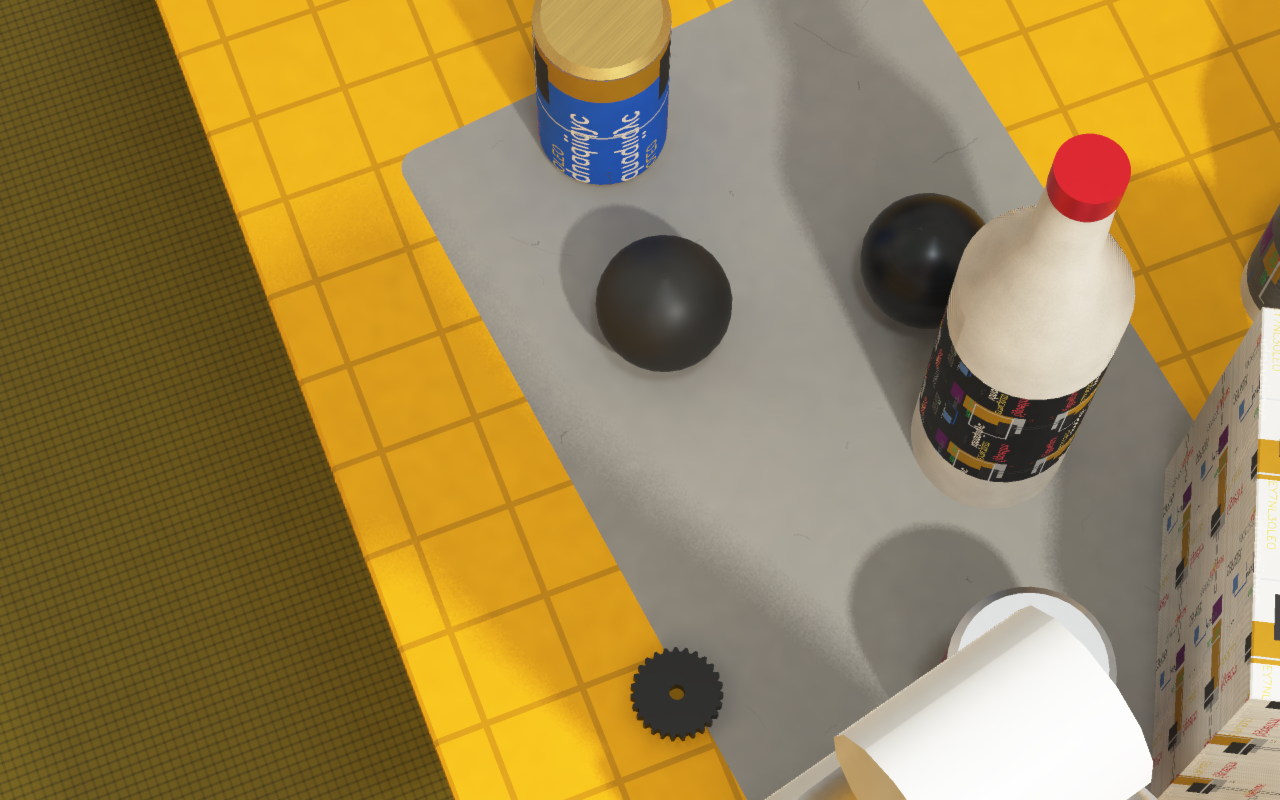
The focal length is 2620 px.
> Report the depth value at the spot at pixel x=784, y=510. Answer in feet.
about 4.2 feet
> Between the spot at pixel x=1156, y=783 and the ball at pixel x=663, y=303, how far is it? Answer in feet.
about 1.1 feet
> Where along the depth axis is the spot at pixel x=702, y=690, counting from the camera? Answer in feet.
about 4.1 feet
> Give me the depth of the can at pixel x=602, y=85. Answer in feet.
about 4.0 feet
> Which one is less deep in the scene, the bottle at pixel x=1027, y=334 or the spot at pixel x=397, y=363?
the bottle at pixel x=1027, y=334
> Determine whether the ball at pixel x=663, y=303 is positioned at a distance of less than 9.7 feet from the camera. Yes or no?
yes
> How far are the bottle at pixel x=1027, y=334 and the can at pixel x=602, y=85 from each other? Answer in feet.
about 0.8 feet
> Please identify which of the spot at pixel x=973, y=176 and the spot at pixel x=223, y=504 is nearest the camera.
the spot at pixel x=973, y=176
